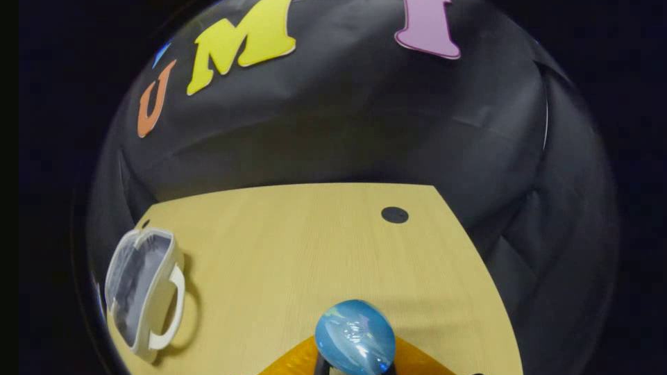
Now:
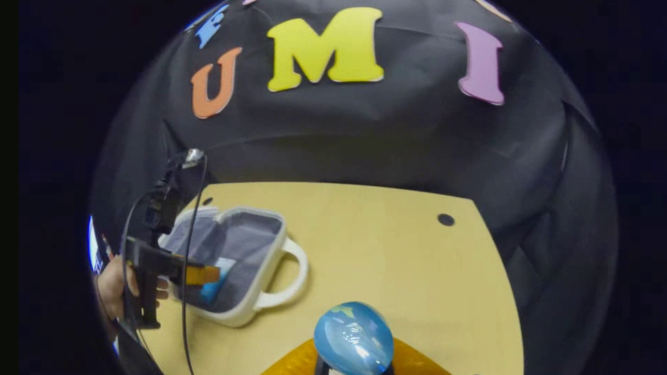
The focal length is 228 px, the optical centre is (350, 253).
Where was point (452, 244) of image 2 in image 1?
[404, 244]
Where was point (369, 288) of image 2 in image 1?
[275, 323]
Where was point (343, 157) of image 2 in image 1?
[266, 153]
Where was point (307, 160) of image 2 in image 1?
[230, 163]
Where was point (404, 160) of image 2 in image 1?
[339, 145]
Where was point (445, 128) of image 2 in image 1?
[385, 98]
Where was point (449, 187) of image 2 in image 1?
[402, 172]
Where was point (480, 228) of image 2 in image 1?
[447, 220]
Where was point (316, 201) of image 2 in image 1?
[234, 208]
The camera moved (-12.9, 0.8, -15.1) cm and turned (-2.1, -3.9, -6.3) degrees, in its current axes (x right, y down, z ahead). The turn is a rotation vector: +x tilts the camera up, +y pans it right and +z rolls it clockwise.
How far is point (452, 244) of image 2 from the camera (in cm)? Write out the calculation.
In image 1: (404, 244)
Lens distortion: too large to triangulate
Estimated depth: about 52.8 cm
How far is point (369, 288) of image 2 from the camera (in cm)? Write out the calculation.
In image 1: (275, 323)
Lens distortion: too large to triangulate
Estimated depth: about 44.5 cm
